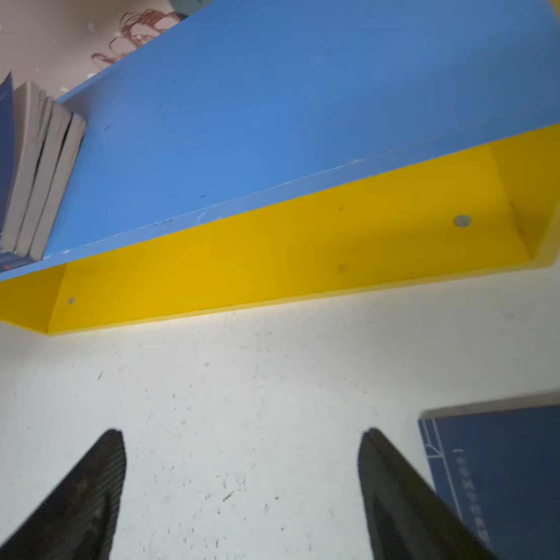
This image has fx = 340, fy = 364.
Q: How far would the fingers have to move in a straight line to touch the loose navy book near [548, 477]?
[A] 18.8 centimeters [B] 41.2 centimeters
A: A
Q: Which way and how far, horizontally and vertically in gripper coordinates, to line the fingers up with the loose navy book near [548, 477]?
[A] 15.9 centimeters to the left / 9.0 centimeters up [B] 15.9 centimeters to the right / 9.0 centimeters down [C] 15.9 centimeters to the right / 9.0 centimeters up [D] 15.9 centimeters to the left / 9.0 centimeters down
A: B
